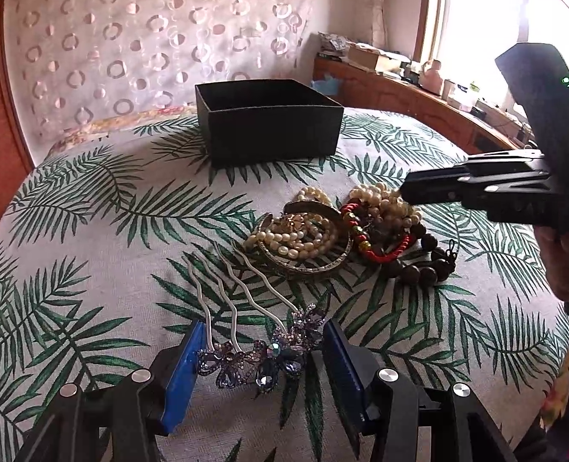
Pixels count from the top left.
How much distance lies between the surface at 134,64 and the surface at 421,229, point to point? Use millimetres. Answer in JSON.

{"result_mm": 2071}

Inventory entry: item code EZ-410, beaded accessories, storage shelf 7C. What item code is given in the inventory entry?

EZ-410

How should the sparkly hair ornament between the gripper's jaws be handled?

Hold it gently so its wavy prongs don't bend and its stones don't come loose.

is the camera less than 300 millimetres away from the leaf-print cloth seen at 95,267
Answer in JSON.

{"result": true}

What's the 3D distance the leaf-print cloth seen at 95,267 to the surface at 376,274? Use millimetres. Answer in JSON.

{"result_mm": 184}

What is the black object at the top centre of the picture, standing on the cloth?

An open black box

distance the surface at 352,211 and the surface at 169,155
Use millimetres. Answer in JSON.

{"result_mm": 193}

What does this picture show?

A gripper holds a sparkly hair comb over a table with a leaf-patterned cloth, where beaded jewellery, bangles and an open black box are laid out, while another black gripper reaches in from the right.

